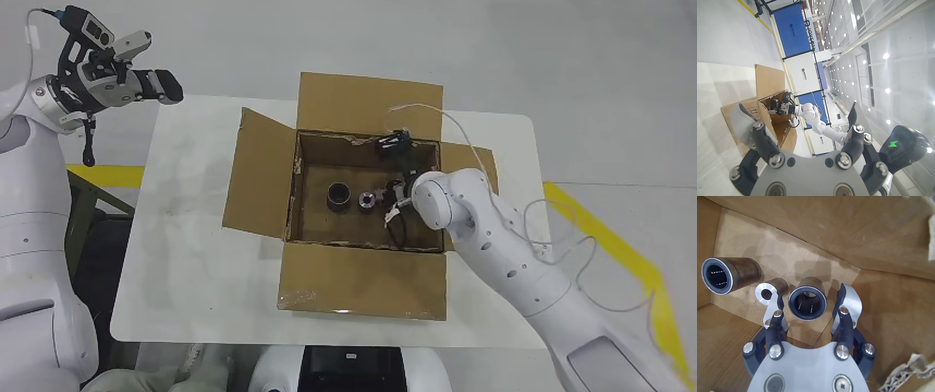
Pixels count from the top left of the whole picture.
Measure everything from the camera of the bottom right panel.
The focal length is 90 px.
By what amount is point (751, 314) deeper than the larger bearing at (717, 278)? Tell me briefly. Compared with the larger bearing at (717, 278), point (751, 314) is farther from the lens by 8.1 centimetres.
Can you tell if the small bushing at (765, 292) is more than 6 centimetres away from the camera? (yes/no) Yes.
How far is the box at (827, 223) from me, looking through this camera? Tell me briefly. Looking through the camera, the box at (827, 223) is about 5.8 centimetres away.
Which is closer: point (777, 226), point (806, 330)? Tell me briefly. Of point (777, 226) and point (806, 330), nearest the camera position is point (777, 226).
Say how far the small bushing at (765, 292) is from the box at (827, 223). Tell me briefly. distance from the small bushing at (765, 292) to the box at (827, 223) is roughly 13.0 centimetres
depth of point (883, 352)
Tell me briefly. Point (883, 352) sits 7.2 centimetres from the camera.
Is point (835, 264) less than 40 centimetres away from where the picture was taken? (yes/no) Yes.
